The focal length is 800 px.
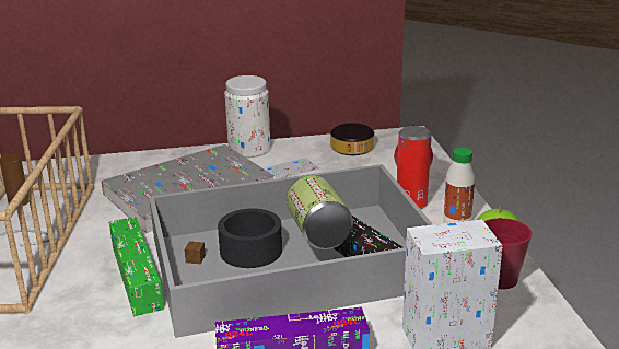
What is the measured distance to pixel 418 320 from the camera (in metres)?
0.969

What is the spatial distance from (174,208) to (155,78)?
546 mm

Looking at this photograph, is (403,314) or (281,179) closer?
(403,314)

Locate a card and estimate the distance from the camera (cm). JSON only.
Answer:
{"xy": [292, 167], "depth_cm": 147.9}

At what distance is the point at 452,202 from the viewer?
1261 mm

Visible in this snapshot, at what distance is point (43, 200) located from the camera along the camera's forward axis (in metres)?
1.164

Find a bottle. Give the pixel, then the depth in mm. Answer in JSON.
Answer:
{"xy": [459, 187], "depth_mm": 1244}

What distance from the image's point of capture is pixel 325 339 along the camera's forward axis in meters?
0.975

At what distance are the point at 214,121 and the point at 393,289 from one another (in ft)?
2.615

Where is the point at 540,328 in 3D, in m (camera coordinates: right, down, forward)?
(0.303, 0.202, 1.042)

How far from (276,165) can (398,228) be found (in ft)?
1.050

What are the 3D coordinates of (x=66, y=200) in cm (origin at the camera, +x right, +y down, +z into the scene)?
(-38.3, 4.1, 126.6)

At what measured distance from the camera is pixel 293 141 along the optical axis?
1587mm

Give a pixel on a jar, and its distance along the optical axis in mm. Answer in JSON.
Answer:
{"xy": [247, 115], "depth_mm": 1477}

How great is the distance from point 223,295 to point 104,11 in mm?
827

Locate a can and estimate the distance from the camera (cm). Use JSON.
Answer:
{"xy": [415, 162], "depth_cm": 128.6}

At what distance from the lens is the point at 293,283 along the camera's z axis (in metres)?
1.052

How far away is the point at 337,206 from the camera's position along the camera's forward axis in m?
1.113

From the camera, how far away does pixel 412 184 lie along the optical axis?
51.32 inches
